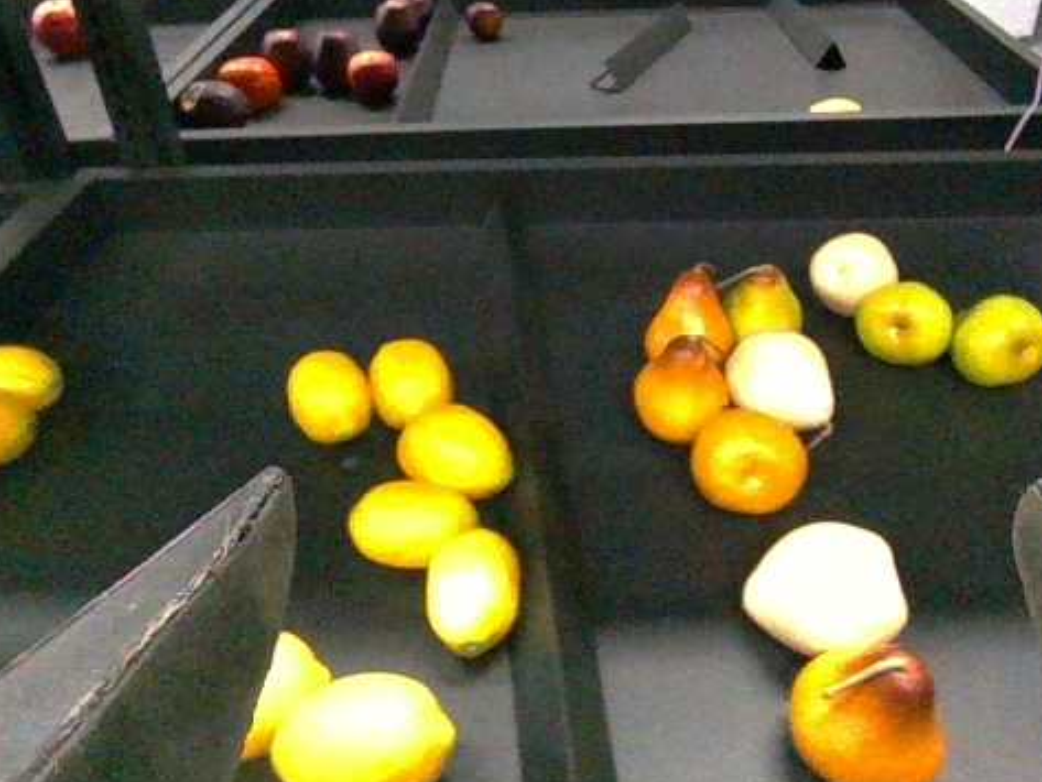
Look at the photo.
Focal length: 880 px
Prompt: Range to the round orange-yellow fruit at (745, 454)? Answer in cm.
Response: 62 centimetres

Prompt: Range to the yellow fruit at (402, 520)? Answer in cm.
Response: 58 centimetres

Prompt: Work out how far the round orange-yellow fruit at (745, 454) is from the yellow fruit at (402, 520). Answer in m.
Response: 0.24 metres

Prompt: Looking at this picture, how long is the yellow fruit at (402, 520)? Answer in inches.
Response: 3 inches

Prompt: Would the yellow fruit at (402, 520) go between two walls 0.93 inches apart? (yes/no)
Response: No

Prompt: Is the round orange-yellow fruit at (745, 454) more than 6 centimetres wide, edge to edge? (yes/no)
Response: Yes

